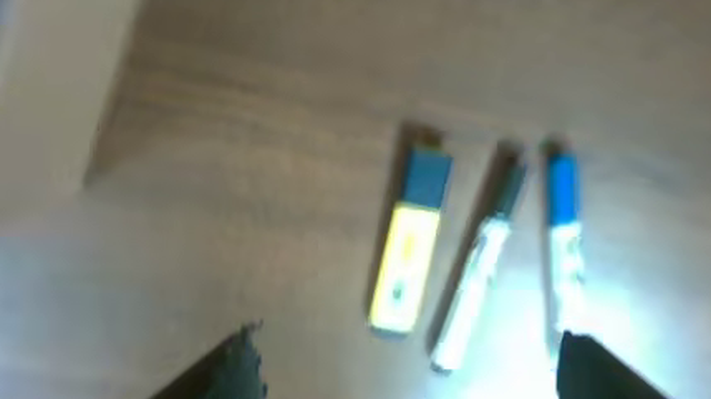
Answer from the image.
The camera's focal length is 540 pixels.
- Where in the image can you see a pale marker?
- 471,282
- how far between the surface at 663,9 and the surface at 345,96
- About 18.1 cm.
- Given the yellow highlighter and the surface at 43,60, return the one farther from the camera.
- The yellow highlighter is deeper.
